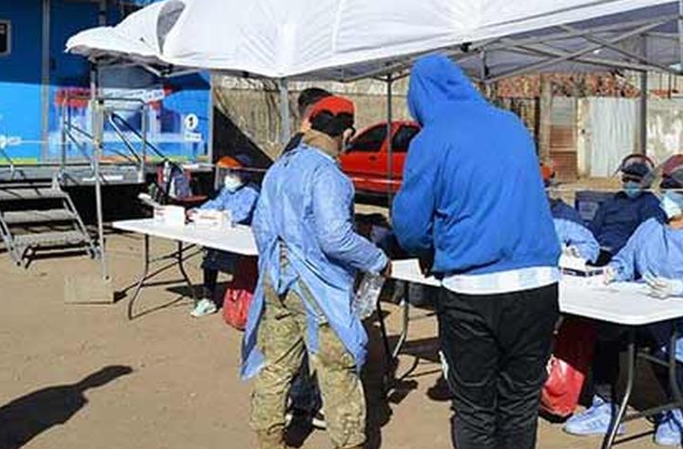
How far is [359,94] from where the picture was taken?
916 inches

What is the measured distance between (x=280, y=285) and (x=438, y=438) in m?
1.34

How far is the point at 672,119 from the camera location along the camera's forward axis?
27.9 meters

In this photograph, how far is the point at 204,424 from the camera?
226 inches

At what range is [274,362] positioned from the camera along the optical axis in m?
4.87

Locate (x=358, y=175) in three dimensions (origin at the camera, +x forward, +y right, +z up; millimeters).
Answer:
(18261, 279, 825)

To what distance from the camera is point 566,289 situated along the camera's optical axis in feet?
17.8

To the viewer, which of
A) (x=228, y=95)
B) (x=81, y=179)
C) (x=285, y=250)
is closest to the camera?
(x=285, y=250)

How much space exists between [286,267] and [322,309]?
0.82ft

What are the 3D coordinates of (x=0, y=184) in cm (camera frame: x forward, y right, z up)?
(1224, -386, 45)

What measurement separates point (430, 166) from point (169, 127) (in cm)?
1005

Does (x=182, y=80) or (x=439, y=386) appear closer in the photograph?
(x=439, y=386)

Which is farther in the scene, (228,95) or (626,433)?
(228,95)

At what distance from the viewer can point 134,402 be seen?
6.14 m

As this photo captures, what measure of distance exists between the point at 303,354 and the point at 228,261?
3.72 m

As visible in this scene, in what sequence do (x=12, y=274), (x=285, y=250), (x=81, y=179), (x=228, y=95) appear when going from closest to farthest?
(x=285, y=250) → (x=12, y=274) → (x=81, y=179) → (x=228, y=95)

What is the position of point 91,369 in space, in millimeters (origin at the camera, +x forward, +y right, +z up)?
(6840, -1571, -914)

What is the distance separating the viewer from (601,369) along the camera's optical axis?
581cm

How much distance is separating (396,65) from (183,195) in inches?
109

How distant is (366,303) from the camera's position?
15.9 ft

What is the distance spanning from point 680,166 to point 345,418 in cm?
244

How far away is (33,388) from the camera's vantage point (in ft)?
20.9

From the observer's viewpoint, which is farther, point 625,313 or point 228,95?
point 228,95
